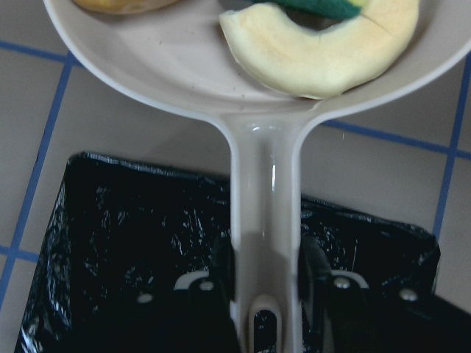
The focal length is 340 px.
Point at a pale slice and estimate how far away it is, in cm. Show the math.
Position in the image: (302, 62)
Opposite edges: (231, 52), (405, 47)
Size in the image = √((405 − 231)² + (52 − 47)²) = 174 px
Real size ≈ 9.8 cm
Distance = focal length × real size / size in the image = 340 × 9.8 / 174 = 19.1 cm
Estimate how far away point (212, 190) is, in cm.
36.5
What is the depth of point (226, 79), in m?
0.209
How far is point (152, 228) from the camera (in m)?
0.359
